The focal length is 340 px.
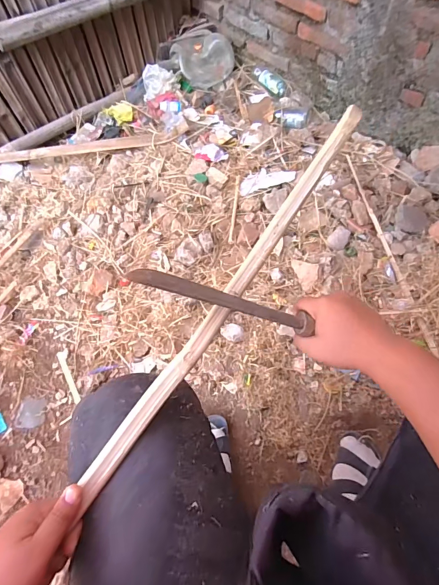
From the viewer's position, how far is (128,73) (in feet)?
4.355

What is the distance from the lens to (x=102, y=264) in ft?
3.258

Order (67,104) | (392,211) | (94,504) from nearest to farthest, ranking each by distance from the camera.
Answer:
(94,504), (392,211), (67,104)

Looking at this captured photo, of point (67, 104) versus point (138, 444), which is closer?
point (138, 444)

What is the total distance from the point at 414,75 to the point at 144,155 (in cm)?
87.2

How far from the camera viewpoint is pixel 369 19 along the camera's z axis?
0.946 meters

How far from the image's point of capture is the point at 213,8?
4.362 feet

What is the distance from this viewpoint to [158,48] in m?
1.349

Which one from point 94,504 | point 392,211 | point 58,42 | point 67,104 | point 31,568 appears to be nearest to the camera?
point 31,568

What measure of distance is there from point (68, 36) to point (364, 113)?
3.339ft

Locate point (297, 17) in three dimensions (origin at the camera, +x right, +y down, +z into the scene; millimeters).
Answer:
(261, -914, 1103)

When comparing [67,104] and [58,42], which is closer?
[58,42]

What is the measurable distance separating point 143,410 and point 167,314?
0.489m

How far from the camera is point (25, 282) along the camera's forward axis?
97.6 cm

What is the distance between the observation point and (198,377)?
0.826 meters

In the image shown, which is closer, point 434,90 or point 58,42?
point 434,90

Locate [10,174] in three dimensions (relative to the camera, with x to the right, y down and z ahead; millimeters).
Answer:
(-684, -388, 1131)

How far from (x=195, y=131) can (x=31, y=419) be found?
1005mm

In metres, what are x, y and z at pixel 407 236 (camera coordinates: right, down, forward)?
(0.521, -0.157, 0.936)

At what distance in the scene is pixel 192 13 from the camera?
1.398m

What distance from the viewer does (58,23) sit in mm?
1025

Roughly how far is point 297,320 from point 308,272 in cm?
51.7

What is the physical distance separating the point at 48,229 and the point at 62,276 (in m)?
0.173
